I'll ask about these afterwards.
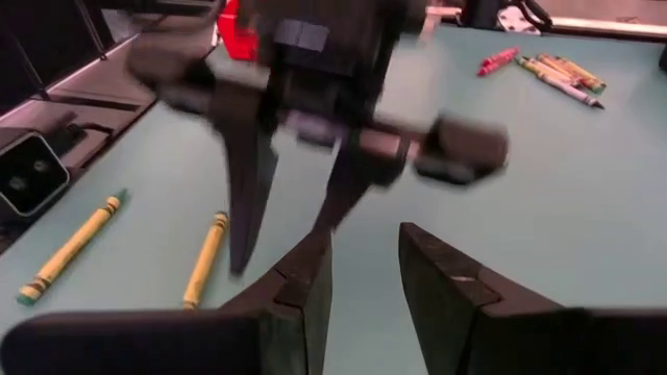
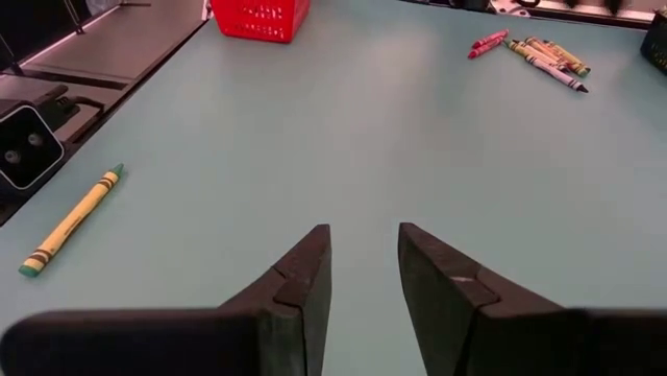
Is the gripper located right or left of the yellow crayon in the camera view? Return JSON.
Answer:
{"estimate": "right"}
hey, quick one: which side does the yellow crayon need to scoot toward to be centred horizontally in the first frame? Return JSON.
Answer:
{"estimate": "right"}
